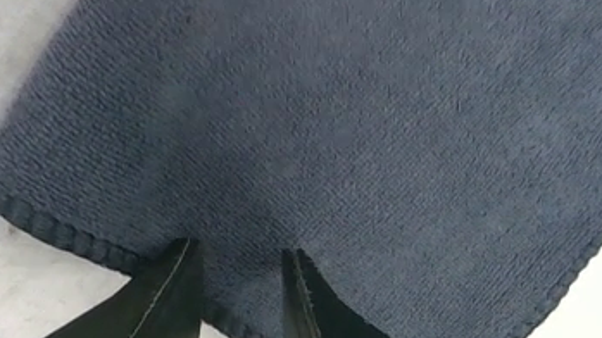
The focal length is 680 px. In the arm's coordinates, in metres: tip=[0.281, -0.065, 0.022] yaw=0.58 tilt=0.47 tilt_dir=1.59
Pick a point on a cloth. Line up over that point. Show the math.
Cloth: pixel (421, 14)
Going straight down, the gripper lands at: (232, 242)
Error right in the image: about 0.042 m
Error up in the image: about 0.049 m
Image right, in the arm's axes = (cos(yaw), sin(yaw)) = (cos(0.58), sin(0.58)) = (0.836, 0.548)
Image up, in the arm's axes = (-sin(yaw), cos(yaw)) = (-0.548, 0.836)
Move = error right * image right + error up * image up = 0.042 * (0.836, 0.548) + 0.049 * (-0.548, 0.836) = (0.008, 0.064) m
Target = tip + move = (0.281, -0.065) + (0.008, 0.064) = (0.289, -0.001) m
Length of the move = sqrt(0.008^2 + 0.064^2) = 0.064 m
Lined up before the move (within 0.02 m)? 0.064 >= 0.02, so no
